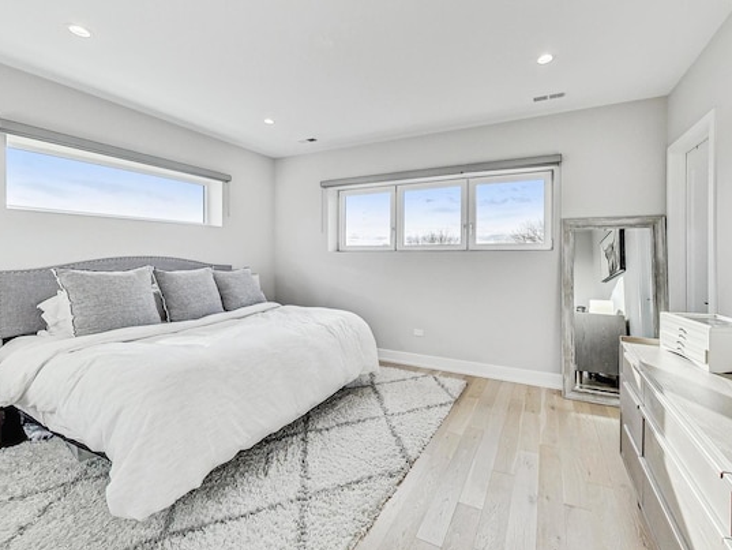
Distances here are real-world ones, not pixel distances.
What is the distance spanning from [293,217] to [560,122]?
3.12 metres

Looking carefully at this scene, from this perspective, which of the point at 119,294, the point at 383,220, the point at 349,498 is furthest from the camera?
the point at 383,220

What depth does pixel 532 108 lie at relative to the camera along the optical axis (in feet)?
9.52

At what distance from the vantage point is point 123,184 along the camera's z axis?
327 cm

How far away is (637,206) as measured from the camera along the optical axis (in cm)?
271

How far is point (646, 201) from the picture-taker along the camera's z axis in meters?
2.68

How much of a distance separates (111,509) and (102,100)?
3.03 m

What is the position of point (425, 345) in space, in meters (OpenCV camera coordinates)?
(0.66, 0.76, 3.69)

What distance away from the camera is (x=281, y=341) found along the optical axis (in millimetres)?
2297

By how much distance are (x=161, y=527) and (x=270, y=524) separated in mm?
470

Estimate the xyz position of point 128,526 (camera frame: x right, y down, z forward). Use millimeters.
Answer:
(-1027, 1093, 1589)

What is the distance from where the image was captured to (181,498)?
1.76 meters

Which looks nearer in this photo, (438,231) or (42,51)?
(42,51)

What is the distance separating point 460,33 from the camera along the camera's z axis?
1.94 m

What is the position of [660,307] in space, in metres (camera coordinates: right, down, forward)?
(2.31, 0.25, 2.57)

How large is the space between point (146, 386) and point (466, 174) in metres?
3.05

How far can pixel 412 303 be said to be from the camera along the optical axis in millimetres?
3754

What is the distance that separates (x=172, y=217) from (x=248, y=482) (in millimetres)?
2819

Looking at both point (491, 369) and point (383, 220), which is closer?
point (491, 369)

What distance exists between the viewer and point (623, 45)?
78.3 inches

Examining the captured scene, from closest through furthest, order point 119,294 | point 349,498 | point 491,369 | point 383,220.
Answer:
1. point 349,498
2. point 119,294
3. point 491,369
4. point 383,220

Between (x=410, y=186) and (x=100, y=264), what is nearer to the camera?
(x=100, y=264)

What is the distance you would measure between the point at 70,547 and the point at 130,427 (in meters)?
0.50
